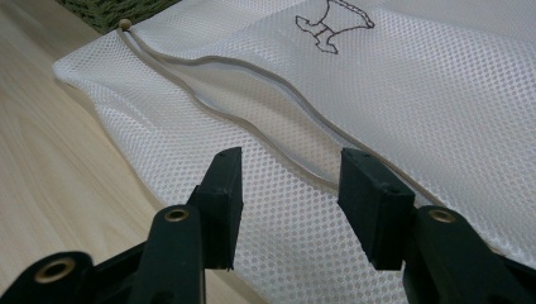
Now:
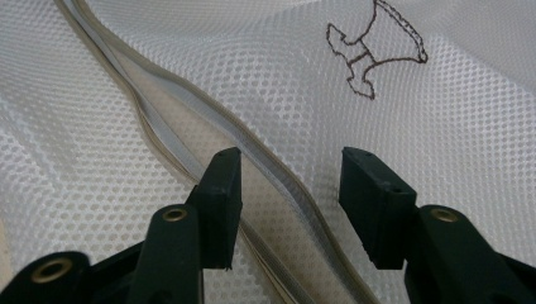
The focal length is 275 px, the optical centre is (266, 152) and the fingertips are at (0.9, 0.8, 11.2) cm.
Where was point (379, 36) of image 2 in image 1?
[334, 17]
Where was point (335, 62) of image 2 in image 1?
[304, 36]
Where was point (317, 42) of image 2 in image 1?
[290, 25]
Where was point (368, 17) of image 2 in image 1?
[323, 8]
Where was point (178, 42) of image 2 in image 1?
[204, 48]
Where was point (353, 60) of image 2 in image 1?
[317, 33]
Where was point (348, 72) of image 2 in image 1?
[315, 40]
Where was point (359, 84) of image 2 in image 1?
[325, 46]
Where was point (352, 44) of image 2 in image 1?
[315, 25]
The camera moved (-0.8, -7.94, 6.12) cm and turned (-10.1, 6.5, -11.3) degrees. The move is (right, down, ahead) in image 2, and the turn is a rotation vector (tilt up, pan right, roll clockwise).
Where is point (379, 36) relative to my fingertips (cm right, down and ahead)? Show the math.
Match in image 1: (334, 17)
Lens distortion: small
Without the rotation = (334, 17) rotated by (10.1, -6.5, 11.3) degrees = (339, -29)
Parallax in y = -29 - 36 = -65 px
Pixels from centre = -29 - 152 = -181 px
Depth = (focal length * move down - pixels from centre * move ahead) / parallax = (275 * (-7.94) - (-181) * 6.12) / (-65) = (-2183.5 - (-1107.72)) / (-65) = -1075.78 / (-65) = 16.6 cm
Right of the camera = (x - centre x) * depth / focal length = (379 - 266) * 16.6 / 275 = 6.8 cm
Down from the camera = (y - centre y) * depth / focal length = (36 - 152) * 16.6 / 275 = -7.0 cm
Offset = (right, down, depth) - fingertips = (6.8, -7.0, 16.6) - (0.9, 0.8, 11.2) = (5.9, -7.8, 5.4) cm
If I closed now, would that point be between the fingertips? no
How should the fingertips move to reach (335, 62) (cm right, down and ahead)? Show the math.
Match in image 1: (304, 36)
Lens distortion: small
Without the rotation = (304, 36) rotated by (10.1, -6.5, 11.3) degrees = (303, -16)
Parallax in y = -16 - 62 = -78 px
Pixels from centre = -16 - 152 = -168 px
Depth = (focal length * move down - pixels from centre * move ahead) / parallax = (275 * (-7.94) - (-168) * 6.12) / (-78) = (-2183.5 - (-1028.16)) / (-78) = -1155.34 / (-78) = 14.8 cm
Right of the camera = (x - centre x) * depth / focal length = (335 - 266) * 14.8 / 275 = 3.7 cm
Down from the camera = (y - centre y) * depth / focal length = (62 - 152) * 14.8 / 275 = -4.8 cm
Offset = (right, down, depth) - fingertips = (3.7, -4.8, 14.8) - (0.9, 0.8, 11.2) = (2.8, -5.6, 3.6) cm
If I closed now, would that point be between the fingertips? no
